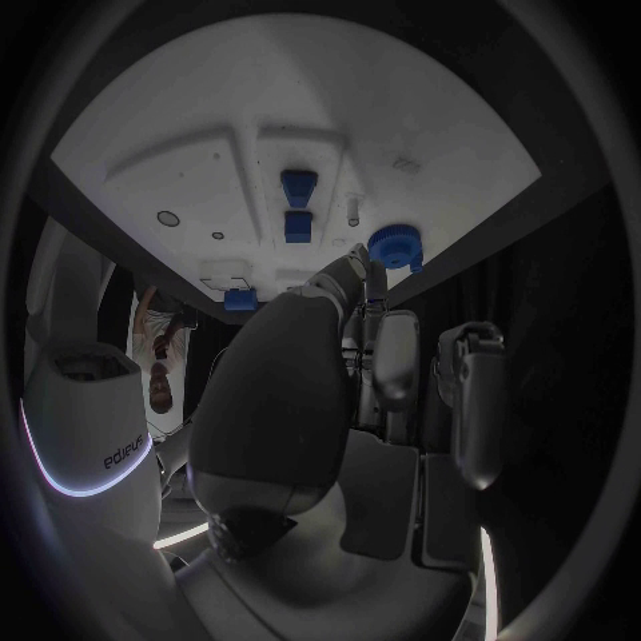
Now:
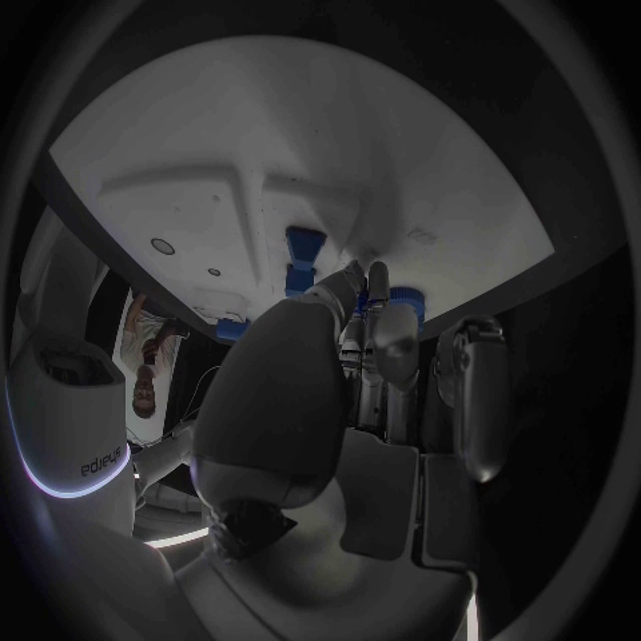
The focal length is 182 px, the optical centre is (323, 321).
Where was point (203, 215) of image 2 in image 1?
[205, 176]
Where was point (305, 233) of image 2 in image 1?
[298, 174]
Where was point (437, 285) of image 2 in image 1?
[431, 219]
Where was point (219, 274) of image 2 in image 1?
[222, 237]
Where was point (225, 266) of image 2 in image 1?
[227, 227]
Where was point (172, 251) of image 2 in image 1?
[178, 222]
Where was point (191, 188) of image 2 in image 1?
[193, 151]
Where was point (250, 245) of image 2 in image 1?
[249, 199]
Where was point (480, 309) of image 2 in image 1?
[478, 245]
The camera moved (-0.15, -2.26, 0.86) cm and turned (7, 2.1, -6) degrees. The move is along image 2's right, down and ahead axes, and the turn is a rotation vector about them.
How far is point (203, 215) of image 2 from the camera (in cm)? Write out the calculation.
In image 1: (205, 176)
Lens distortion: too large to triangulate
Depth by eye ≈ 8.8 cm
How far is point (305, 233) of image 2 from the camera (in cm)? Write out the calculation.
In image 1: (298, 174)
Lens distortion: too large to triangulate
Depth by eye ≈ 10.0 cm
